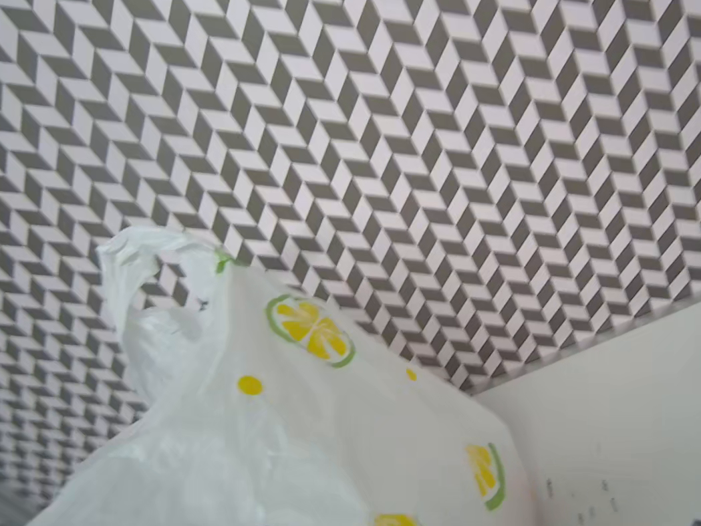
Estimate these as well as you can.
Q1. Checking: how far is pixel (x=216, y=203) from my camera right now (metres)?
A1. 0.523 metres

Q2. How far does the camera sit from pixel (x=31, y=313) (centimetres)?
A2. 62.3 centimetres

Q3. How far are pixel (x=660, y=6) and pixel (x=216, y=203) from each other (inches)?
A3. 18.3 inches

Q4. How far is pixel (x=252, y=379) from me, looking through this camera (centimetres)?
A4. 23.4 centimetres

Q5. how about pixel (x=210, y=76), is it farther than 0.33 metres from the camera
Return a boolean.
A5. True

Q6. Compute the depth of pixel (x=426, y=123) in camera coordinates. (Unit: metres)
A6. 0.445 metres

